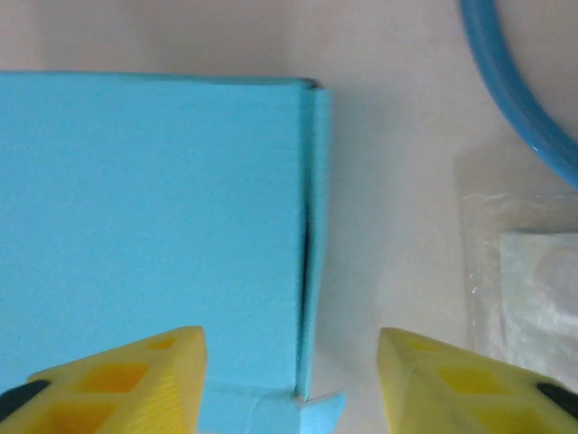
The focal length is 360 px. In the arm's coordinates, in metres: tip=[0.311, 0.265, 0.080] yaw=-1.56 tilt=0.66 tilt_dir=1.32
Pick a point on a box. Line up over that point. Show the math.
Box: at (153, 208)
Going straight down, the gripper lands at: (393, 258)
Offset right in the image ≈ -0.075 m
Offset up in the image ≈ 0.022 m
Image right, in the arm's axes = (cos(yaw), sin(yaw)) = (cos(-1.56), sin(-1.56)) = (0.011, -1.000)
Image up, in the arm's axes = (-sin(yaw), cos(yaw)) = (1.000, 0.011)
Move = offset right · image right + offset up · image up = -0.075 · (0.011, -1.000) + 0.022 · (1.000, 0.011) = (0.021, 0.075) m
Target = tip + move = (0.311, 0.265) + (0.021, 0.075) = (0.332, 0.340) m
Length of the move = √(0.021² + 0.075²) = 0.078 m
Lined up before the move (within 0.02 m)? 0.078 ≥ 0.02, so no
